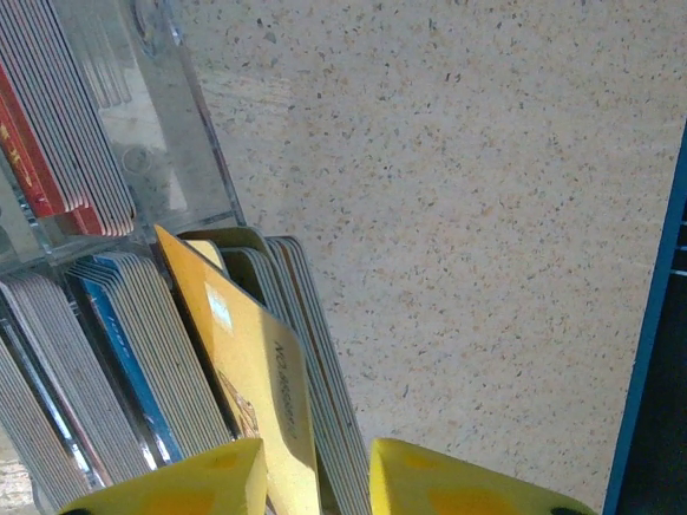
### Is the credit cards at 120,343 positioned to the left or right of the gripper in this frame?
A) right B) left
B)

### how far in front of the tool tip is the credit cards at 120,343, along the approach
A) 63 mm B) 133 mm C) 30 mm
C)

